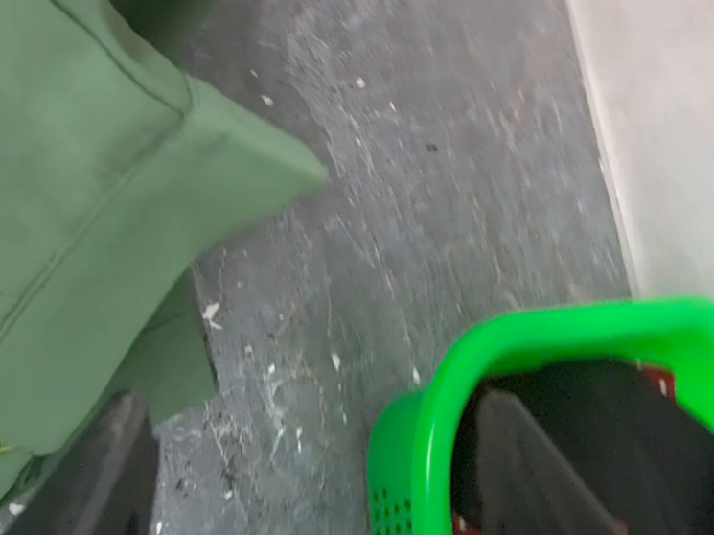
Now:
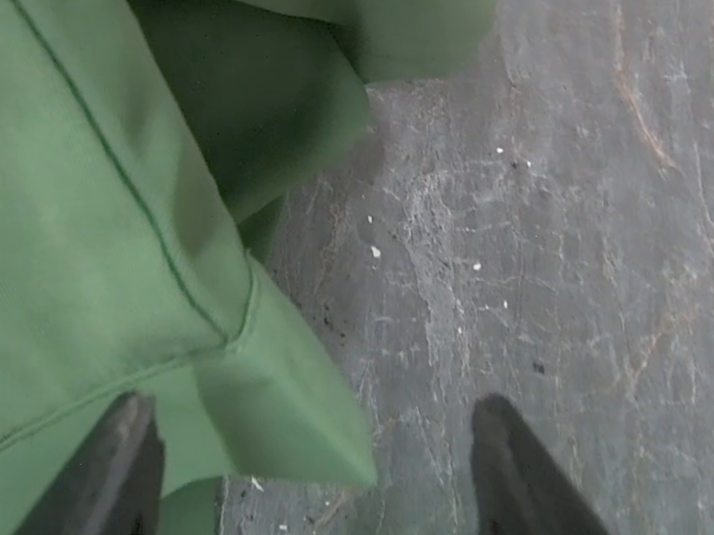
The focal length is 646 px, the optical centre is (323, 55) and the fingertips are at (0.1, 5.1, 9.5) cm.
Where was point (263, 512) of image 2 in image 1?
[228, 345]
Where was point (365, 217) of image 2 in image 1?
[249, 72]
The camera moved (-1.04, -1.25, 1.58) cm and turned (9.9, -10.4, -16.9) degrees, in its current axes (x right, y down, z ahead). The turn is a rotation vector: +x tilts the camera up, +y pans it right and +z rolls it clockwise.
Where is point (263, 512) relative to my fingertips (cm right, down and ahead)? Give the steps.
Same point in image 1: (228, 345)
Lens distortion: small, but non-square pixels can throw off triangulation
Depth ≈ 28.2 cm
Right of the camera ≈ -2.6 cm
Down from the camera ≈ 18.6 cm
From the fingertips = (right, down, depth) − fingertips = (-2.6, 18.6, 28.2) − (0.1, 5.1, 9.5) = (-2.7, 13.5, 18.7) cm
Between the fingers? no
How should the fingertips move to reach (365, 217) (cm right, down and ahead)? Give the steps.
Same point in image 1: (249, 72)
Lens distortion: small, but non-square pixels can throw off triangulation
Depth ≈ 35.1 cm
Right of the camera ≈ 2.3 cm
Down from the camera ≈ 8.2 cm
From the fingertips = (right, down, depth) − fingertips = (2.3, 8.2, 35.1) − (0.1, 5.1, 9.5) = (2.2, 3.1, 25.6) cm
Between the fingers? no
